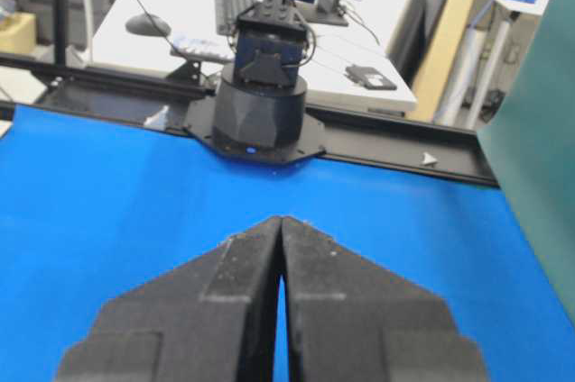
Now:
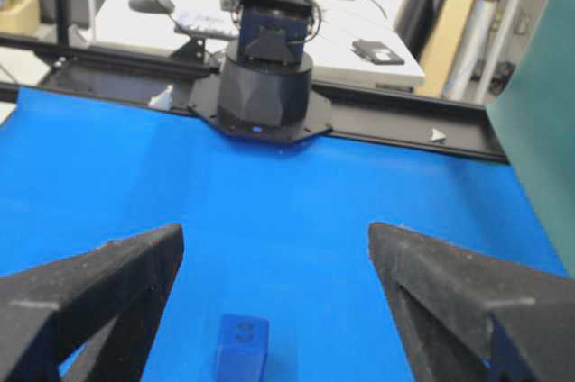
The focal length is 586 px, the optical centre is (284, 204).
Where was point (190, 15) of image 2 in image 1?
[185, 38]
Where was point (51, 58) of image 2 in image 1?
[48, 77]
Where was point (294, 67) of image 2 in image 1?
[289, 89]
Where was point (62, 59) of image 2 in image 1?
[59, 79]
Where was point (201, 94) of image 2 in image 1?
[196, 115]
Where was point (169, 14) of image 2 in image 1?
[165, 37]
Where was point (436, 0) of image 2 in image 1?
[427, 29]
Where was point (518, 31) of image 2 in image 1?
[508, 60]
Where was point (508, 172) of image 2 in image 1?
[499, 197]
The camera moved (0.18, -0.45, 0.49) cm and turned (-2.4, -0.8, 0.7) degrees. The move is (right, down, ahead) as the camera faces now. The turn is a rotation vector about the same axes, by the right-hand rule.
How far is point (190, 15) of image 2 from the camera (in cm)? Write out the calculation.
Same point in image 1: (185, 38)
Lens distortion: small
With the camera's turn undone = (185, 38) rotated by (2.4, 0.8, -0.7) degrees = (190, 13)
Disparity in y = 13 - 15 = -2 px, too small to triangulate
Depth ~ 116.9 cm
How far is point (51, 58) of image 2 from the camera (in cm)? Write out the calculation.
Same point in image 1: (48, 77)
Lens distortion: small
With the camera's turn undone = (48, 77) rotated by (2.4, 0.8, -0.7) degrees = (53, 55)
Disparity in y = 55 - 58 = -3 px, too small to triangulate
Depth ~ 89.7 cm
